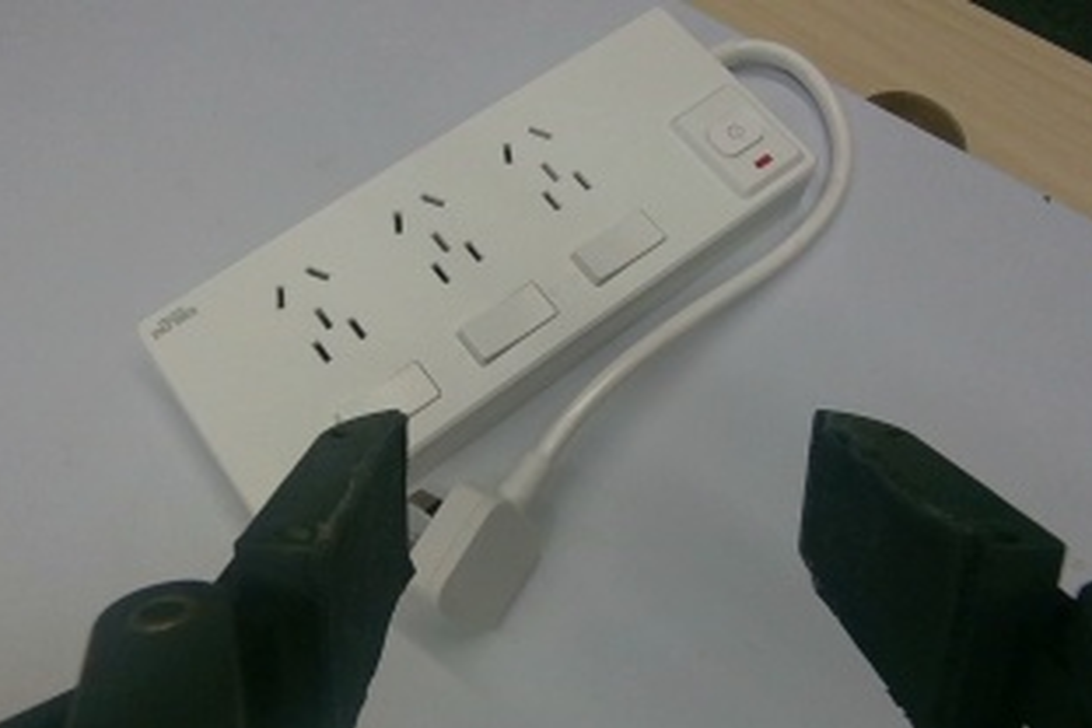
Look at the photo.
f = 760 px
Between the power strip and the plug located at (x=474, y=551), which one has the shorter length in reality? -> The plug.
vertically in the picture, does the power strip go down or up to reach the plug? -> Down.
